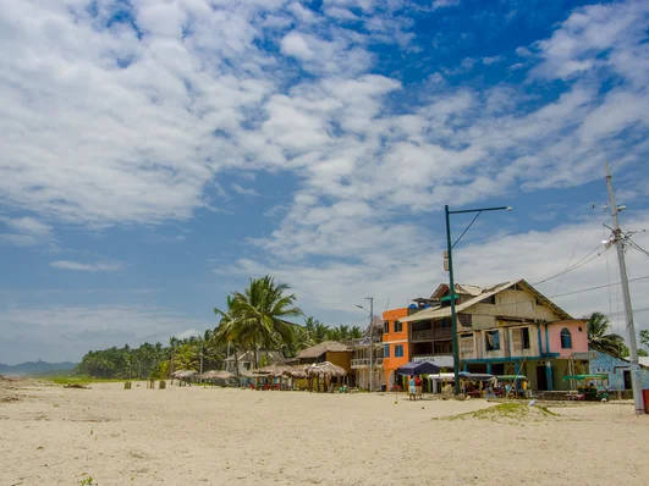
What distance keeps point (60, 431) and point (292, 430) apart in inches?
241

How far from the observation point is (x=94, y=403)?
25.8m

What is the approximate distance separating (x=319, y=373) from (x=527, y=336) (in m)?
14.8

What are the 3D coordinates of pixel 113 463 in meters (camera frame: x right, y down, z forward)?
(-3.84, 4.02, 9.31)

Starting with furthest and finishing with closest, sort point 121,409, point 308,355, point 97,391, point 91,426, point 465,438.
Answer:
point 308,355 > point 97,391 > point 121,409 > point 91,426 > point 465,438

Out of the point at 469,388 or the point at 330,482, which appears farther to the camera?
the point at 469,388

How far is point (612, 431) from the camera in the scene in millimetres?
12895

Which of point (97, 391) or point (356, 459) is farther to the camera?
point (97, 391)

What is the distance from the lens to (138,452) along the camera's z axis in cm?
1034

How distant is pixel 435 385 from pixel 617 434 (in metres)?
21.0

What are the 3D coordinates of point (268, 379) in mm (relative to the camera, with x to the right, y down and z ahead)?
(-5927, 14408, 54226)

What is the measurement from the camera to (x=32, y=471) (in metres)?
8.54

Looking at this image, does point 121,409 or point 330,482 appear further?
point 121,409

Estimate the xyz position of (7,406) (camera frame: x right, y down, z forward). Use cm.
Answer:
(-1329, 687, 2146)

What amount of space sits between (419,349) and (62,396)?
86.9 feet

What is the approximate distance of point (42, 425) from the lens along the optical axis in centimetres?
1423

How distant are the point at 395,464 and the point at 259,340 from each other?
1598 inches

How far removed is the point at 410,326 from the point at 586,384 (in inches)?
533

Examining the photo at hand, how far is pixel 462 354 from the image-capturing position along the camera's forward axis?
122 feet

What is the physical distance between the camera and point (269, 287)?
5071 centimetres

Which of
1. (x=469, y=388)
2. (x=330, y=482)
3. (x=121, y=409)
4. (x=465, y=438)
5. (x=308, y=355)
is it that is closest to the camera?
(x=330, y=482)

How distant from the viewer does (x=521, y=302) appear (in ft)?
134

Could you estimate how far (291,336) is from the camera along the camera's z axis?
164 ft
